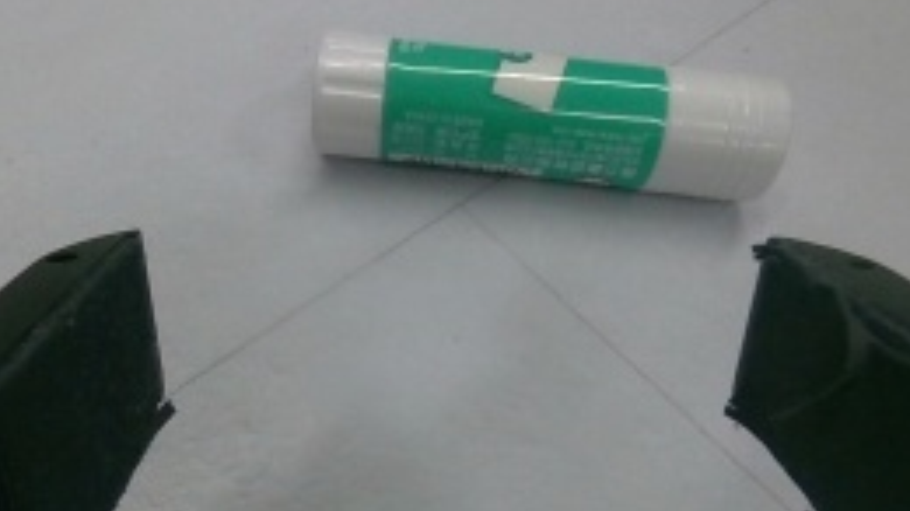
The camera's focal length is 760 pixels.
The estimated length of the glue stick is 9.4 centimetres.
The range from the camera to the glue stick is 14.9 centimetres.
Side to side, the width of the glue stick is about 2.3 centimetres.
